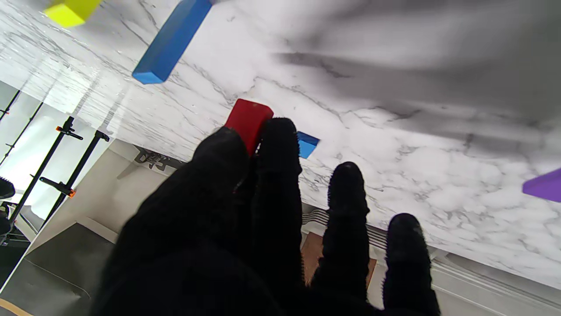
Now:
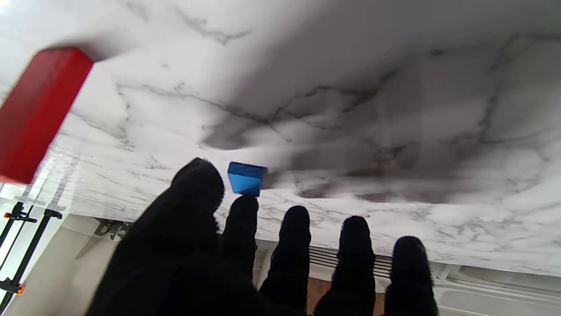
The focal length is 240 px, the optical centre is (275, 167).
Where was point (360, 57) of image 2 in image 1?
[404, 98]
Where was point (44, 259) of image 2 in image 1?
[92, 173]
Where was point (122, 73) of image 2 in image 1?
[264, 71]
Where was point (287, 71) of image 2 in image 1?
[363, 94]
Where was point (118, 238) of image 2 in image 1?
[156, 168]
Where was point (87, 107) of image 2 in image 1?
[221, 79]
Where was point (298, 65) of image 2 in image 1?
[370, 93]
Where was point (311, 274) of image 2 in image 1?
[316, 233]
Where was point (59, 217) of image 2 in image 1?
[107, 139]
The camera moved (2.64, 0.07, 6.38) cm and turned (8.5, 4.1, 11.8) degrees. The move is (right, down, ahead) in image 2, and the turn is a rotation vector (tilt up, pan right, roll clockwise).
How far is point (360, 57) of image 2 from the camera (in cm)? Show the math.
Same point in image 1: (404, 98)
Lens distortion: small
With the camera's turn undone = (404, 98) rotated by (-8.5, -4.1, -11.8) degrees = (367, 115)
Shift in y = 115 - 57 = 58 px
Pixels from centre = 115 - 167 = -52 px
Depth = (focal length * move down - pixels from centre * move ahead) / shift = (240 * 0.07 - (-52) * 6.38) / 58 = (16.8 - (-331.76)) / 58 = 348.56 / 58 = 6.0 cm
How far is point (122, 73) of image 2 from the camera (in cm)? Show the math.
Same point in image 1: (264, 71)
Lens distortion: small
With the camera's turn undone = (264, 71) rotated by (-8.5, -4.1, -11.8) degrees = (233, 115)
Shift in x = 233 - 122 = 111 px
Pixels from centre = 233 - 275 = -42 px
Depth = (focal length * move right - pixels from centre * move ahead) / shift = (240 * 2.64 - (-42) * 6.38) / 111 = (633.6 - (-267.96)) / 111 = 901.56 / 111 = 8.1 cm
